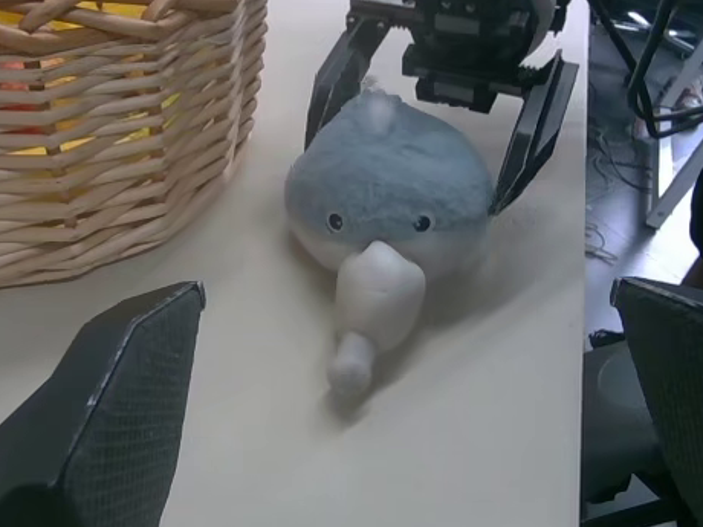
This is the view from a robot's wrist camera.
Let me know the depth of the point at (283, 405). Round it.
Maybe 8 in.
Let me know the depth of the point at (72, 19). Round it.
Maybe 6 in.
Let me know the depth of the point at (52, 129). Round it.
Maybe 6 in.
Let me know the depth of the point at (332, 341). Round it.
Maybe 8 in.
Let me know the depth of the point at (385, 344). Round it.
Maybe 8 in.
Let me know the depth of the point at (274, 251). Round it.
Maybe 9 in.
